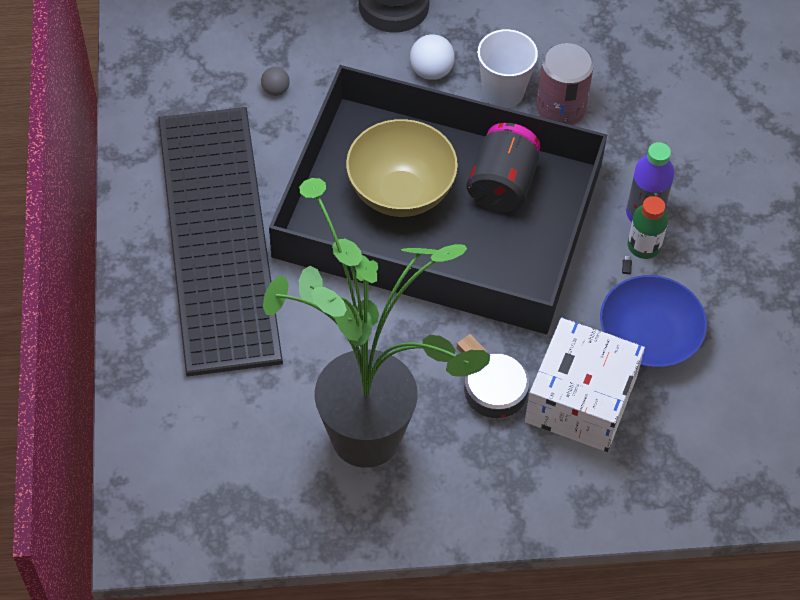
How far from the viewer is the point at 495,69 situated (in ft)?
8.50

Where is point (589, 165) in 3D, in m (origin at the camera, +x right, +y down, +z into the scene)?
(0.275, -0.195, 2.520)

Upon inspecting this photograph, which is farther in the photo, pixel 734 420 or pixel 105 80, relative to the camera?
pixel 105 80

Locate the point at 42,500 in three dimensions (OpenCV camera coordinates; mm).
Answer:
(-443, 248, 2155)

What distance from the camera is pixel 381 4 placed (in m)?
2.63

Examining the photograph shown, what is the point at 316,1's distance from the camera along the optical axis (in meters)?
2.68

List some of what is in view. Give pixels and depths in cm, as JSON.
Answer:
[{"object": "ball", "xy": [432, 57], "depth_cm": 255.0}, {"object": "bowl", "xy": [401, 167], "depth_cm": 250.7}]

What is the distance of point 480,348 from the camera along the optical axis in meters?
2.34

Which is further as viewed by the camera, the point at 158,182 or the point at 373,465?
the point at 158,182

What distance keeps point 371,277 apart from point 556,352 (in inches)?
14.18

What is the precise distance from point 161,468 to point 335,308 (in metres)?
0.46

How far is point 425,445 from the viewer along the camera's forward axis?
228.1cm

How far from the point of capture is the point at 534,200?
2.49 meters

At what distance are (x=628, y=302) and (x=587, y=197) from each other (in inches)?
6.15

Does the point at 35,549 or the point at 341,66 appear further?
the point at 341,66

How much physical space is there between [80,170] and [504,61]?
696 millimetres

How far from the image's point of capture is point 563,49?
249.6 centimetres

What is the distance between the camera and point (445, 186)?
246.0cm
